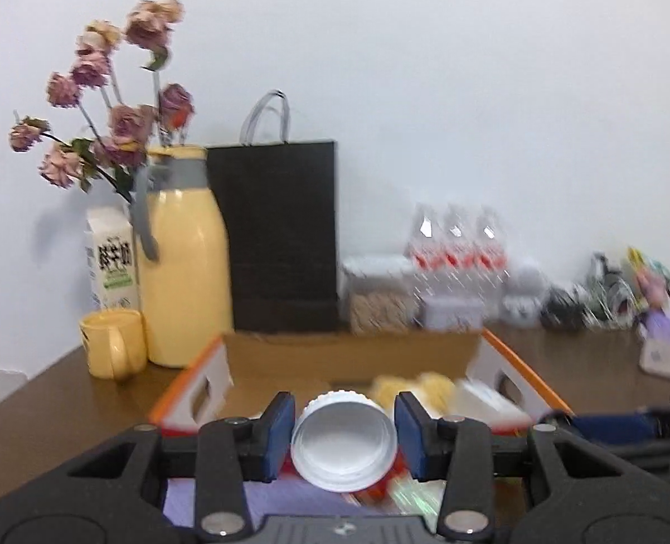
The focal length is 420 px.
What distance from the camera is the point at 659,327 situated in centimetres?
47.7

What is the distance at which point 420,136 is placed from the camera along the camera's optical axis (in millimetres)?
756

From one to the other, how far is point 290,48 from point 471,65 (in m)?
0.359

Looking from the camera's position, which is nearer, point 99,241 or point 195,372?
point 195,372

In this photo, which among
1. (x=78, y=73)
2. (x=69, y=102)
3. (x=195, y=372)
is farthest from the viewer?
(x=69, y=102)

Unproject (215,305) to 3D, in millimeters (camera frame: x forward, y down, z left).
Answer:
(581, 47, 172)

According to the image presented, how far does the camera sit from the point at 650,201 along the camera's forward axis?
2.515 ft

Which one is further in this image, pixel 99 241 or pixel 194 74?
pixel 194 74

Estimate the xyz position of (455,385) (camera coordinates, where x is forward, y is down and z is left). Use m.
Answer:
(0.357, 0.103, -0.110)

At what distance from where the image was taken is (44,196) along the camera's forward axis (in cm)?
77.3

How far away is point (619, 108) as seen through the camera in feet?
2.414

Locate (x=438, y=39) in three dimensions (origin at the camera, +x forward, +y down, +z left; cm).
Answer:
(72.1, -46.7, -20.2)

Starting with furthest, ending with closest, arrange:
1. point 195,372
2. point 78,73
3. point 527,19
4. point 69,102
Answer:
1. point 527,19
2. point 69,102
3. point 78,73
4. point 195,372

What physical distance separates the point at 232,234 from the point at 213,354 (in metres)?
0.291

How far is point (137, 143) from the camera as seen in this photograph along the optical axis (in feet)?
1.865

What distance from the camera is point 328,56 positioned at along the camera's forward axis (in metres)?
0.730

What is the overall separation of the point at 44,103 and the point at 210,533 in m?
1.047

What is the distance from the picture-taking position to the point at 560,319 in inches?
29.08

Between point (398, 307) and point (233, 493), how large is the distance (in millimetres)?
618

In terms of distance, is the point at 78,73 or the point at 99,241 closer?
the point at 78,73

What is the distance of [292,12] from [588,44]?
2.141 ft

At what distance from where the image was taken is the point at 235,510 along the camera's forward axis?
61 millimetres

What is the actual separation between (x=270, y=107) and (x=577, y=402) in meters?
0.705
